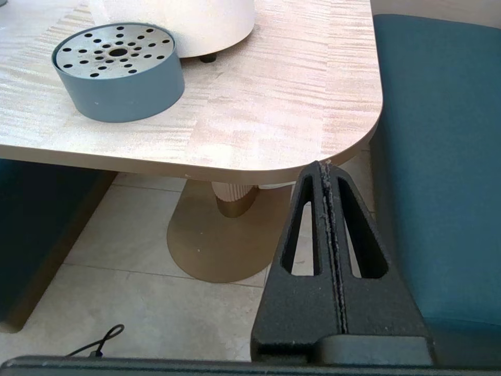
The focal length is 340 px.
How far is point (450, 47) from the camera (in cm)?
114.0
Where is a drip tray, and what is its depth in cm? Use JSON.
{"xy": [118, 73], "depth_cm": 32.2}
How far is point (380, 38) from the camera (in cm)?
115.8
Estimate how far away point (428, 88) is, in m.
0.97
